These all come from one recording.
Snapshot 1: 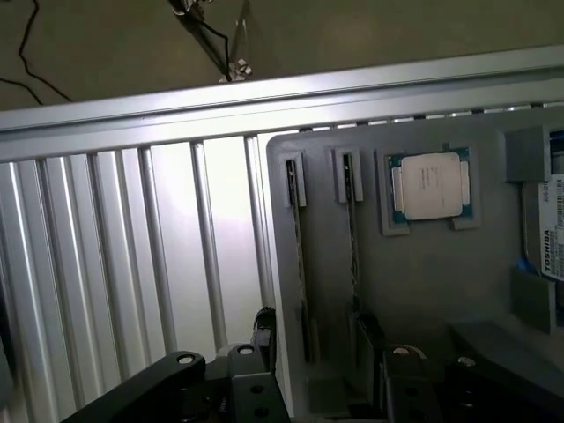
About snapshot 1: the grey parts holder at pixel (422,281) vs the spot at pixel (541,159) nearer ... the spot at pixel (541,159)
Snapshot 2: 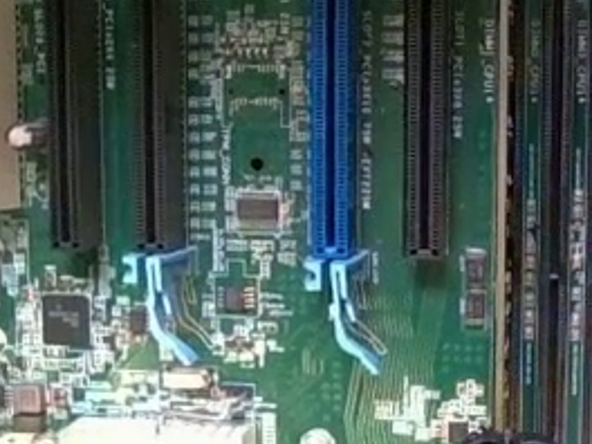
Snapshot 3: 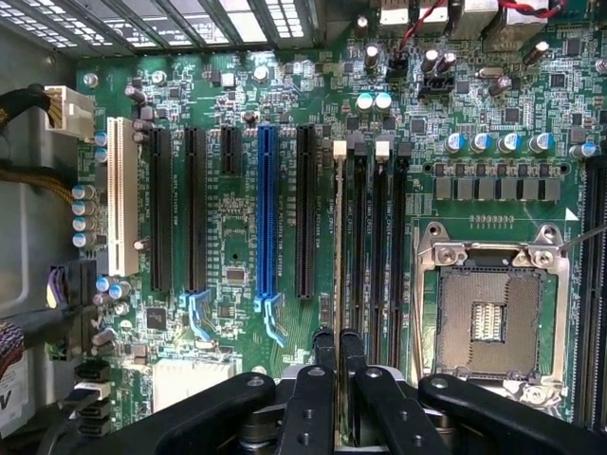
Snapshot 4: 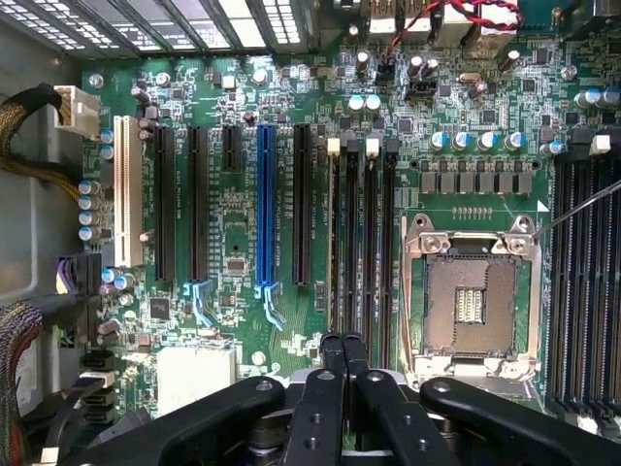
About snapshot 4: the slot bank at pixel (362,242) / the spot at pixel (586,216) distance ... 4.8 inches
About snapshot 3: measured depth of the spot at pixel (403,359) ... 7.8 inches
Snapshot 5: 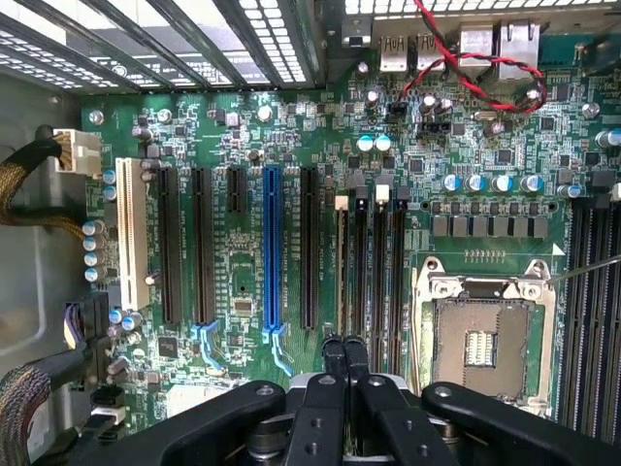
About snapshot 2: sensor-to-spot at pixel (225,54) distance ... 8.1 inches
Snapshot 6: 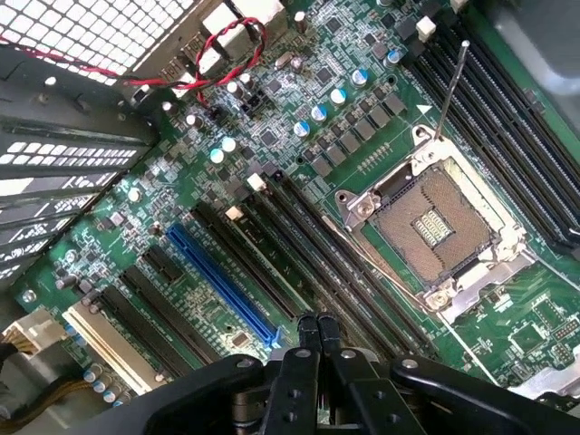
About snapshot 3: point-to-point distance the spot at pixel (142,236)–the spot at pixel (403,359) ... 6.3 inches
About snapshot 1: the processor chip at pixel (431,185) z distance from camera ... 8.8 inches
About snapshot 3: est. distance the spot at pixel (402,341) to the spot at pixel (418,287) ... 1.2 inches
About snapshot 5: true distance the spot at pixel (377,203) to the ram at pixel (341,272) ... 1.8 inches
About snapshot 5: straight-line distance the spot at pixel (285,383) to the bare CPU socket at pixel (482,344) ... 4.5 inches
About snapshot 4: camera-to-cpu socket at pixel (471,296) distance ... 8.4 inches
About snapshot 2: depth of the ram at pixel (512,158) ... 7.5 inches
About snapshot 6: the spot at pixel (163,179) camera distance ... 8.4 inches
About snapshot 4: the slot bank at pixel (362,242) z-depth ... 8.6 inches
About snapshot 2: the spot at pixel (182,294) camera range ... 8.4 inches
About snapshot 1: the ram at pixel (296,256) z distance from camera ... 9.5 inches
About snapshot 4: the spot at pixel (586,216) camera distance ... 8.1 inches
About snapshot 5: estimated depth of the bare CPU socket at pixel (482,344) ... 8.3 inches
